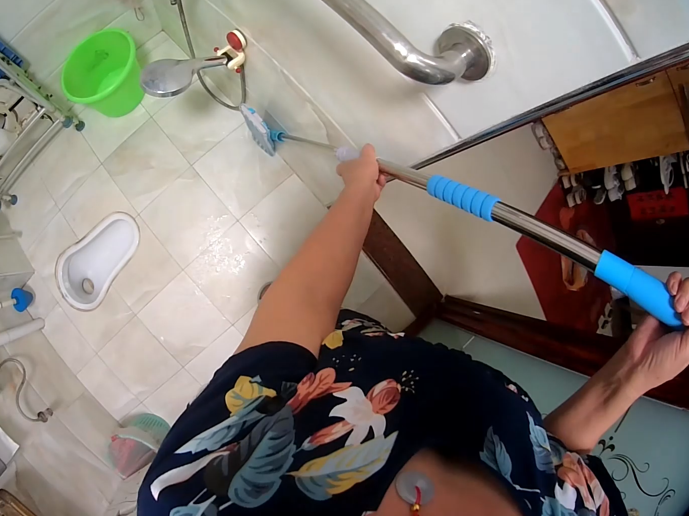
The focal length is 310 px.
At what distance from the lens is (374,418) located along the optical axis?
18.0 centimetres

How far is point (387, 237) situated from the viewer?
135.3 centimetres

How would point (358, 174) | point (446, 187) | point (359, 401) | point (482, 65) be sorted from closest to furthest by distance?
point (359, 401) < point (482, 65) < point (446, 187) < point (358, 174)

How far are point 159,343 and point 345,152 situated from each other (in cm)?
111.9

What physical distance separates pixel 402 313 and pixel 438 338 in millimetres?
201

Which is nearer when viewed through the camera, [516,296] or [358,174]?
[358,174]

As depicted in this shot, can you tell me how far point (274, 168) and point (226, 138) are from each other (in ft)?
0.815

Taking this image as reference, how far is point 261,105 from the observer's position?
1017mm

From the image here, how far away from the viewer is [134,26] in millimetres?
908

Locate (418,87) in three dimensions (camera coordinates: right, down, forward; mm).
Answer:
(116, -244, 396)

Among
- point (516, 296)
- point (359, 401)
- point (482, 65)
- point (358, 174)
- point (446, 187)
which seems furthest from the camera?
point (516, 296)

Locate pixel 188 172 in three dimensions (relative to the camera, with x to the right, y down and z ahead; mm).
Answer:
(-641, -354, 1141)

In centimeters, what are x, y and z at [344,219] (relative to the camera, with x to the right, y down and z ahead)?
(0.1, -5.0, 40.3)

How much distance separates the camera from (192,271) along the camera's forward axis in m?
1.174

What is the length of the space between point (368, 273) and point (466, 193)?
963mm

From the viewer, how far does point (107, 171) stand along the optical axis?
3.367ft

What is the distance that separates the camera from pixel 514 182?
80.15 inches

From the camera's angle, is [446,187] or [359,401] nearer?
[359,401]

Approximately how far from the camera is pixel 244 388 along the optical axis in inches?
7.06

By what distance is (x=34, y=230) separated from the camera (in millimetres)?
898

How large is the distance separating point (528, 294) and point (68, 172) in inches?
102.49

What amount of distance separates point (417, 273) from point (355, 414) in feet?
4.079

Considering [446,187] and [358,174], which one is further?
[358,174]
